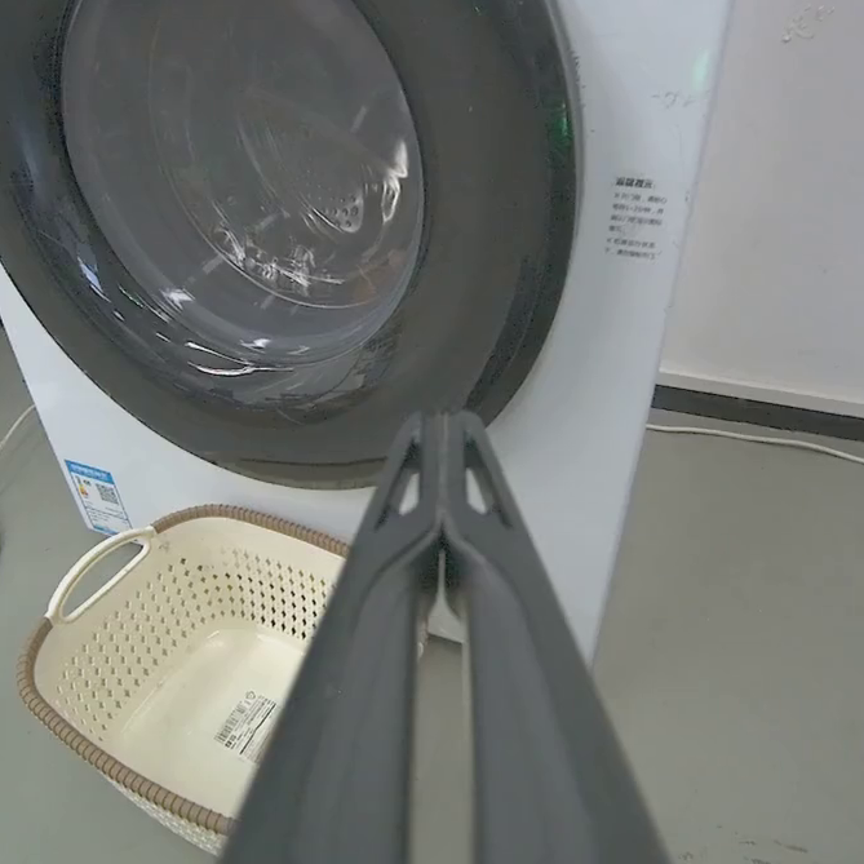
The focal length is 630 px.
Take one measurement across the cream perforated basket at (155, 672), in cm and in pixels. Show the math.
True size: about 25.8 cm
Opposite edges: (110, 781), (226, 506)
Size in pixels = sqrt((226 - 110)^2 + (781 - 506)^2) = 298 px
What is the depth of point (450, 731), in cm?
58.6
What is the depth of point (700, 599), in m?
0.72
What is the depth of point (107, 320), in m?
0.54
